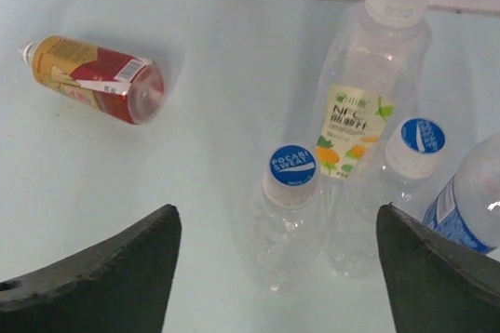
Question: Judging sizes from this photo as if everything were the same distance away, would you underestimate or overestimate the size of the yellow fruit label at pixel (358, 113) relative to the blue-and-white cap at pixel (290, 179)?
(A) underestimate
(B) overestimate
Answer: A

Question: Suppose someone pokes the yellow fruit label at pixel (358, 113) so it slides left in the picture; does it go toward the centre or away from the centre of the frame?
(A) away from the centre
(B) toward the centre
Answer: B

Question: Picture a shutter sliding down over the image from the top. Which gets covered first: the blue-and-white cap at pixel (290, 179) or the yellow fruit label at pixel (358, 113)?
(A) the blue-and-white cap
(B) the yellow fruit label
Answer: B

